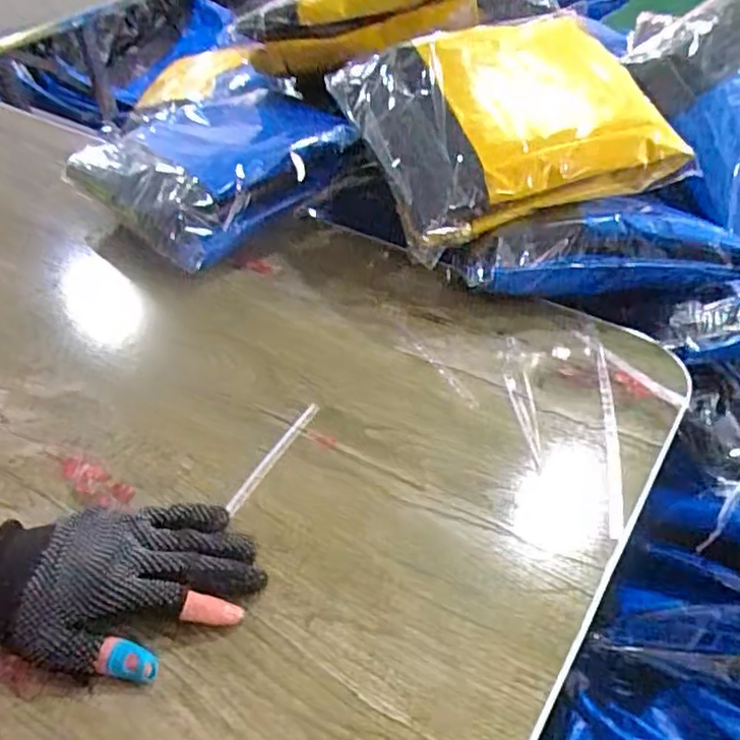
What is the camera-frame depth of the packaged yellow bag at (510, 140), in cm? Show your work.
Edge pixels: (407, 247), (689, 146)
Physical size across the line of sight ≈ 28.5 cm
Size in the image = √((689 − 407)² + (247 − 146)²) = 300 px
Focal length ≈ 670 px
Distance = focal length × physical size ÷ size in the image = 670 × 28.5 ÷ 300 = 63.6 cm
